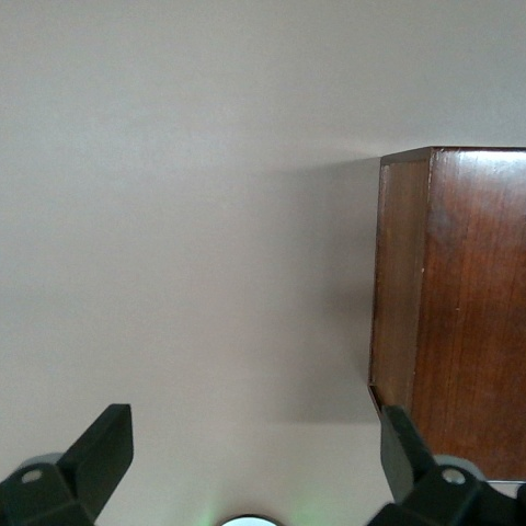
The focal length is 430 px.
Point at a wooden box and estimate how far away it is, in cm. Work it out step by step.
Pixel: (502, 323)
Opposite edges: (499, 478), (505, 149)
Apparent size = sqrt((505 - 499)^2 + (478 - 149)^2) = 329 px
Real size: about 33.6 cm
Depth = focal length * real size / apparent size = 430 * 33.6 / 329 = 43.9 cm
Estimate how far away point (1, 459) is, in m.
0.68
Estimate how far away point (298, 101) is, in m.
0.57
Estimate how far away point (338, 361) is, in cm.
64.4
